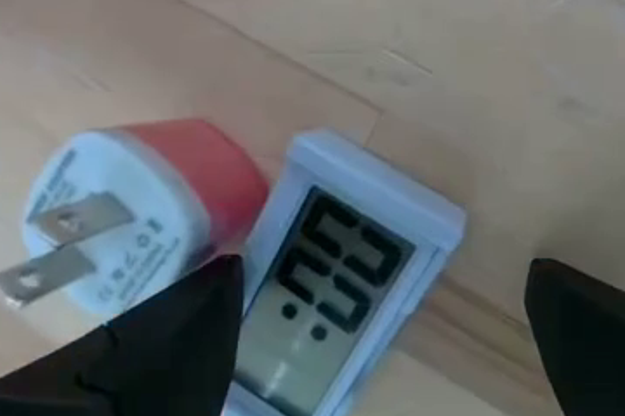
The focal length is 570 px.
Q: How much should the claw move across and up or down to aim at the red plug adapter at (x=127, y=217)?
A: That's 4.4cm left and 1.9cm up.
Q: If I'm the end effector, what's the offset to the small digital clock at (x=334, y=311) from my fingertips?
A: The small digital clock at (x=334, y=311) is 1.1cm left, 0.6cm down and 0.2cm back.
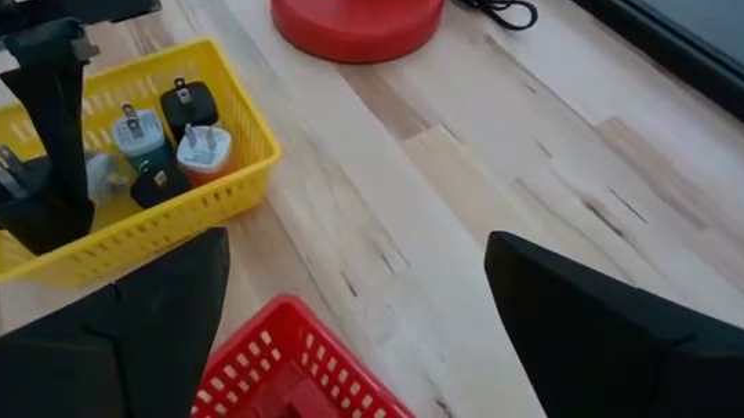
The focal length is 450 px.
Q: How much should the claw move across and up or down to aim at the red basket at (x=289, y=370)?
A: That's 2.5cm left and 12.1cm down.
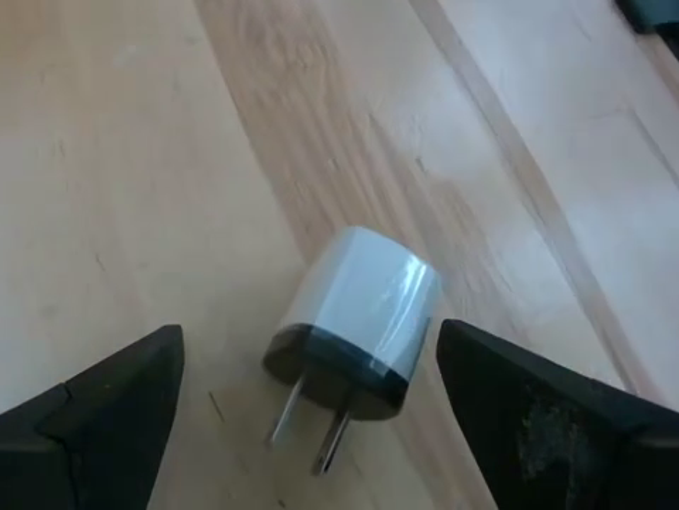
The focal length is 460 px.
Q: How much should the claw move across and up or down to aim at the white charger plug at (x=364, y=319)?
A: That's 0.9cm right and 1.1cm up.
